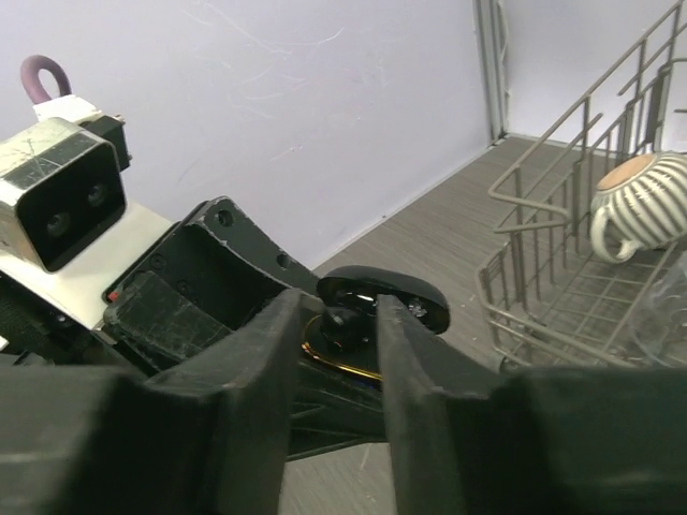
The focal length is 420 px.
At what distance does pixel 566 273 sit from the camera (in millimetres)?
517

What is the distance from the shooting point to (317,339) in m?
0.164

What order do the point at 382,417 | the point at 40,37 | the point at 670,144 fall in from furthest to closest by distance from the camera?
the point at 670,144 > the point at 40,37 > the point at 382,417

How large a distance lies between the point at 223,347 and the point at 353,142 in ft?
2.191

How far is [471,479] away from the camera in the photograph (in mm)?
56

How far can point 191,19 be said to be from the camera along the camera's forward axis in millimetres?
529

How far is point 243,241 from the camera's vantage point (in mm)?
182

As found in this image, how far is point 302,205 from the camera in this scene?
2.360 ft

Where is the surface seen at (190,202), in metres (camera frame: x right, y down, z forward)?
(-0.228, -0.081, 0.619)

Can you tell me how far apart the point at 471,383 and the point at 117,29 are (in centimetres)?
59.0

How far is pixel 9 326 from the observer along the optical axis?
0.203 metres

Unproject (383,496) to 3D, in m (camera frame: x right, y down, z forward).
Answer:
(0.036, 0.226, 0.394)

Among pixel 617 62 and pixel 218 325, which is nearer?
pixel 218 325

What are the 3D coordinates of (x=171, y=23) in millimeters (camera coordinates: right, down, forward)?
(-217, -291, 518)

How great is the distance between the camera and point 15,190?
0.124 m

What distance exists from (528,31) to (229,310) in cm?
77.5

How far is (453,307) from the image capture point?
21.27 inches

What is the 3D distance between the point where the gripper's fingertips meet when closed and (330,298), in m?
0.020

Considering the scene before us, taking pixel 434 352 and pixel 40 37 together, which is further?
pixel 40 37

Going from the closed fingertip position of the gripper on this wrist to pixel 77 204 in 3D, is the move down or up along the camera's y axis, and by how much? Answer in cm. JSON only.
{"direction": "up", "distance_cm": 3.6}

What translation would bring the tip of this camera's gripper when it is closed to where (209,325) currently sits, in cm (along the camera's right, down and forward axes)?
(-4.8, 0.8, 0.9)

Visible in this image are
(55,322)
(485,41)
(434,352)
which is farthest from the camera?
(485,41)

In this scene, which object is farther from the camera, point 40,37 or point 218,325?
point 40,37

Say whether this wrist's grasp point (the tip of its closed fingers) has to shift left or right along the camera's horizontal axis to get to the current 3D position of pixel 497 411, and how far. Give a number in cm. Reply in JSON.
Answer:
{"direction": "right", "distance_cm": 1.9}

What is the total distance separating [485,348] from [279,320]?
417 mm

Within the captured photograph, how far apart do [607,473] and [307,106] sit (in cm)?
67.8

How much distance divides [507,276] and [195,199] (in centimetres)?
45.5
